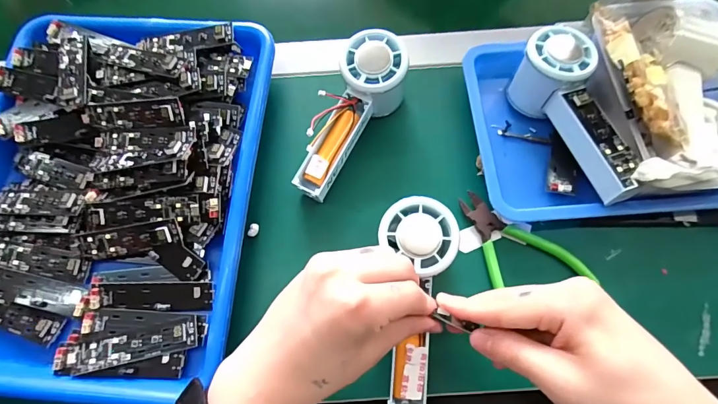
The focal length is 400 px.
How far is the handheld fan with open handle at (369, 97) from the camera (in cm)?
34.8
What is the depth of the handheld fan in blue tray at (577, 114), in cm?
33.2
